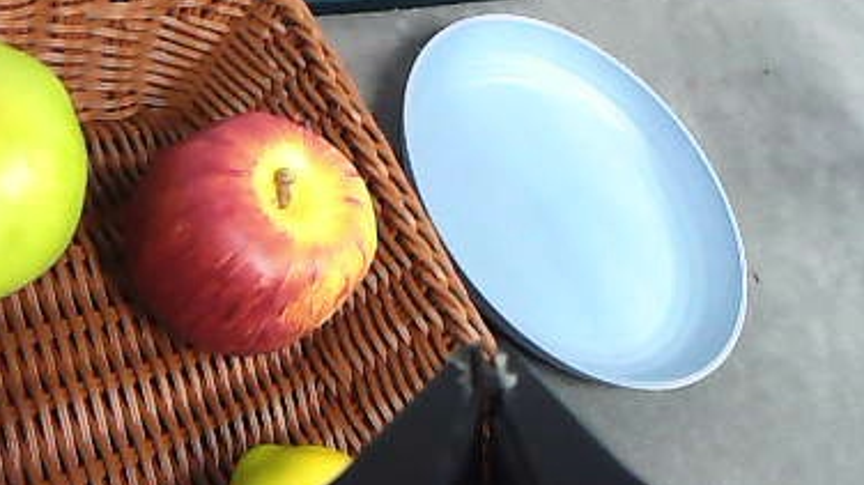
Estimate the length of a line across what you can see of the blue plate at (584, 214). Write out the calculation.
Real size ~ 20.2 cm
Edge pixels: (463, 21), (689, 383)
Apparent size = sqrt((689 - 463)**2 + (383 - 21)**2) = 427 px
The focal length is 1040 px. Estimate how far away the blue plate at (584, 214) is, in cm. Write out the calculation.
Distance = focal length * real size / apparent size = 1040 * 20.2 / 427 = 49.2 cm
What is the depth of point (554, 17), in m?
0.595
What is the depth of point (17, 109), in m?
0.275
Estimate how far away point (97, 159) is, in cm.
36.3
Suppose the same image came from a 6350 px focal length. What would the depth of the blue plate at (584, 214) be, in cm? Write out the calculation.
Distance = focal length * real size / apparent size = 6350 * 20.2 / 427 = 300.4 cm
